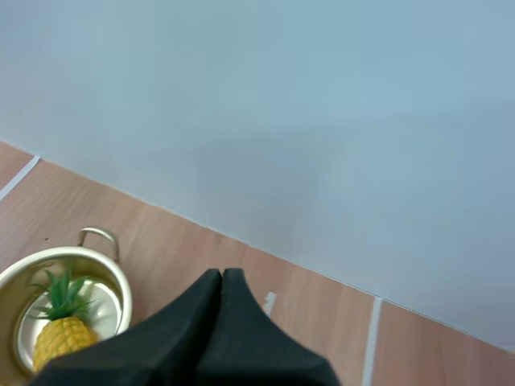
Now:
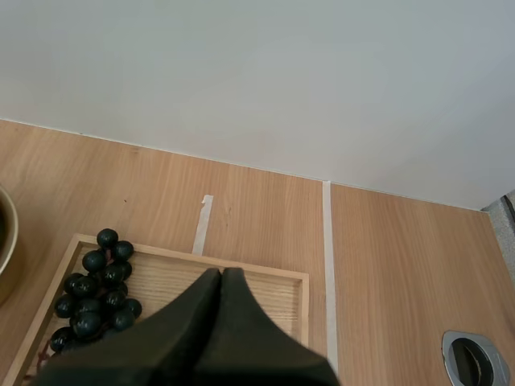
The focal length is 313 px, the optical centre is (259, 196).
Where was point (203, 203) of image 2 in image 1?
[266, 299]
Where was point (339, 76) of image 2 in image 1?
[408, 243]
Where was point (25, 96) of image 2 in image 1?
[148, 186]
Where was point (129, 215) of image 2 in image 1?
hidden
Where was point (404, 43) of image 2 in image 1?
[471, 240]
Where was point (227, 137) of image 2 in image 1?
[298, 248]
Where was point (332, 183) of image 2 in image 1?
[384, 301]
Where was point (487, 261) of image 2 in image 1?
out of view
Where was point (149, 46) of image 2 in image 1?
[253, 188]
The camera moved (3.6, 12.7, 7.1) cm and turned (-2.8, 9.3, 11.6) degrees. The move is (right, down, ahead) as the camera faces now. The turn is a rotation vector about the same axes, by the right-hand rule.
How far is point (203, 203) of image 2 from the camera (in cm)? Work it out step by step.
Match in image 1: (266, 299)
Lens distortion: small
Corrected for the turn = (266, 299) rotated by (2.8, -9.3, -11.6) degrees = (234, 284)
Parallax in y = 284 - 203 = 81 px
Pixels from centre = 284 - 196 = 88 px
Depth = (focal length × move down - pixels from centre × move ahead) / parallax = (313 × 12.7 - 88 × 7.1) / 81 = (3975.1 - 624.8) / 81 = 3350.3 / 81 = 41.4 cm
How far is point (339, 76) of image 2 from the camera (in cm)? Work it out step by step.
Match in image 1: (408, 243)
Lens distortion: small
Corrected for the turn = (408, 243) rotated by (2.8, -9.3, -11.6) degrees = (354, 201)
Parallax in y = 201 - 76 = 125 px
Pixels from centre = 201 - 196 = 5 px
Depth = (focal length × move down - pixels from centre × move ahead) / parallax = (313 × 12.7 - 5 × 7.1) / 125 = (3975.1 - 35.5) / 125 = 3939.6 / 125 = 31.5 cm
